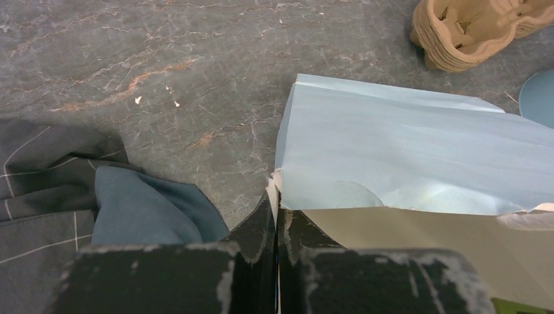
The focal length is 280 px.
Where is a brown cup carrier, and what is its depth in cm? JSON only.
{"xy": [464, 29], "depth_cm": 38.2}
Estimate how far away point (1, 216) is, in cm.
25.2
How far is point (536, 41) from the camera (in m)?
0.433
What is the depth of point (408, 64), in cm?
40.2
